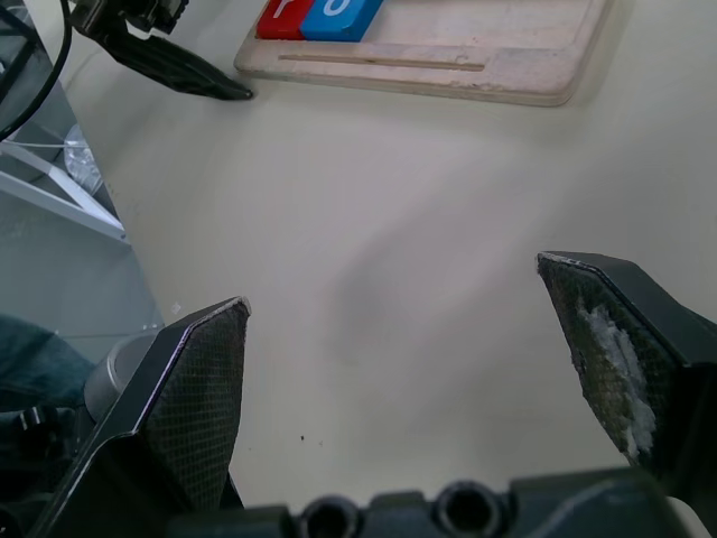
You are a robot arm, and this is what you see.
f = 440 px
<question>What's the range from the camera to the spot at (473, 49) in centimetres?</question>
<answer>15.6</answer>
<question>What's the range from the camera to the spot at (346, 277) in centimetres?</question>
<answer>15.9</answer>
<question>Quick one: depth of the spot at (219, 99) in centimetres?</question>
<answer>24.0</answer>
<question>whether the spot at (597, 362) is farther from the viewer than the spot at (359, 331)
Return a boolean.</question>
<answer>False</answer>
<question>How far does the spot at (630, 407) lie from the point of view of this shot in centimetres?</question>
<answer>6.9</answer>
